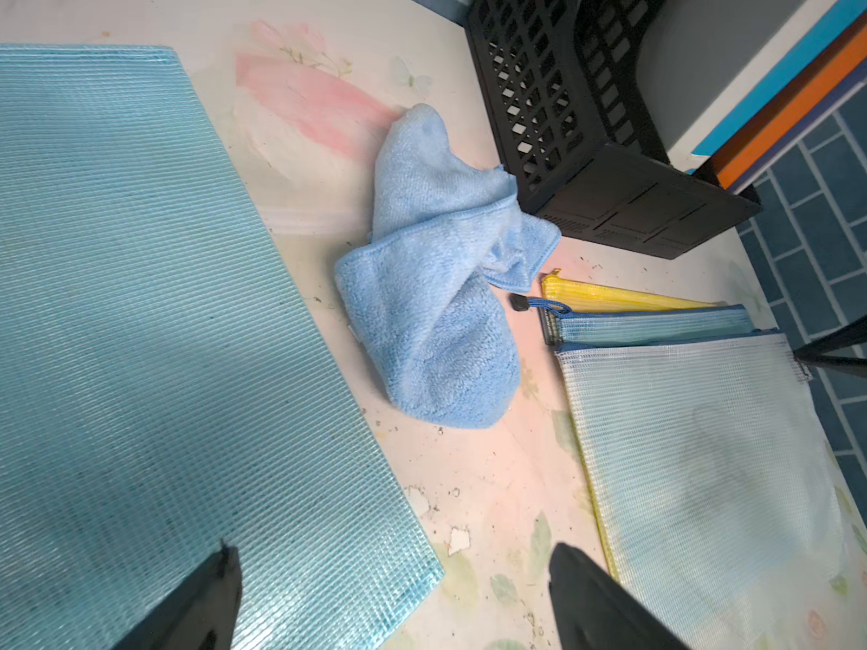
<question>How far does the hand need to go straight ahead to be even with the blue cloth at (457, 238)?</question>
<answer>approx. 144 millimetres</answer>
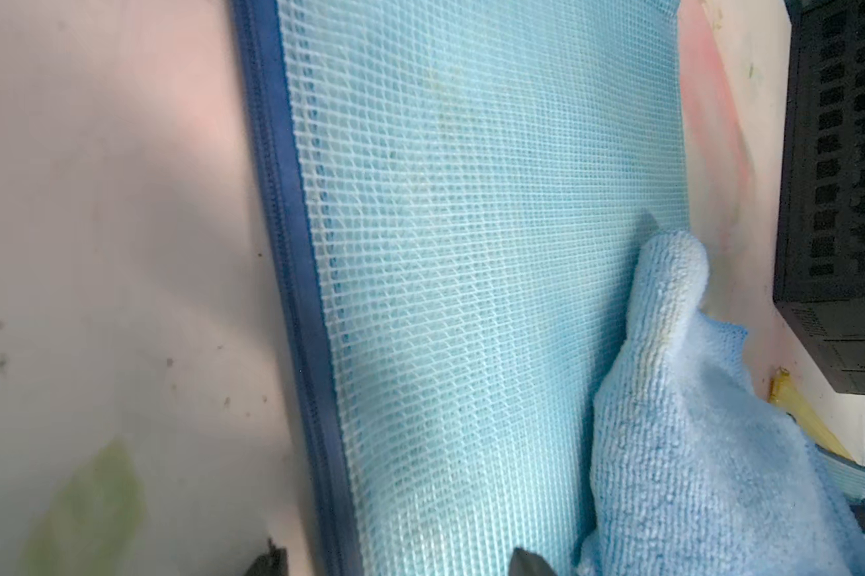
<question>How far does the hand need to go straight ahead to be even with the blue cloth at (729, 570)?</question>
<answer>approx. 33 millimetres</answer>
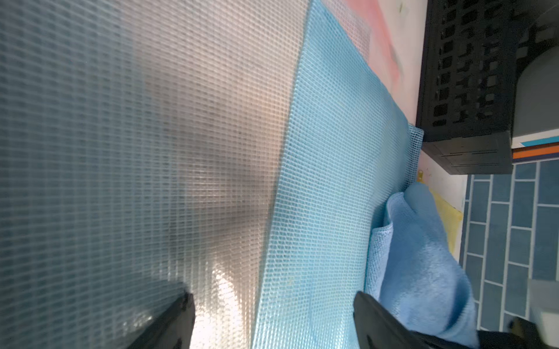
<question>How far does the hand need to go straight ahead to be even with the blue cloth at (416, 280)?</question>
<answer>approx. 57 millimetres</answer>
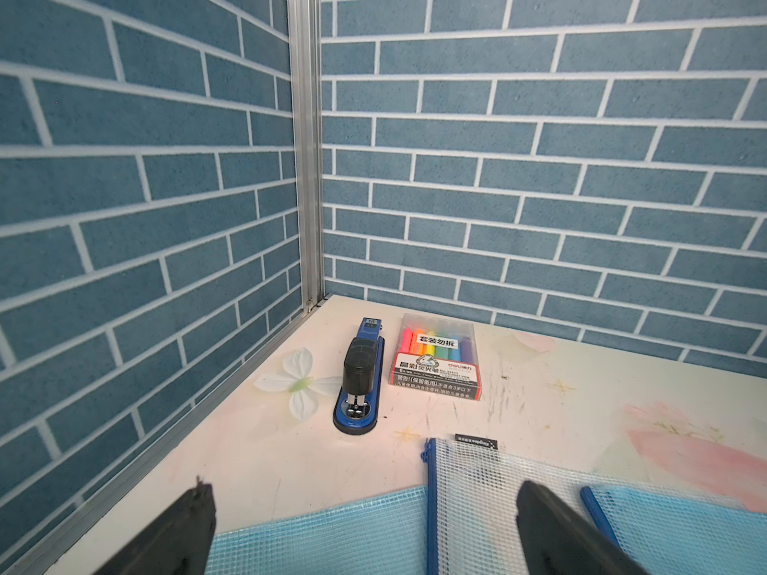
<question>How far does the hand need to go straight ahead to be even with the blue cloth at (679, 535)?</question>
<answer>approx. 68 millimetres</answer>
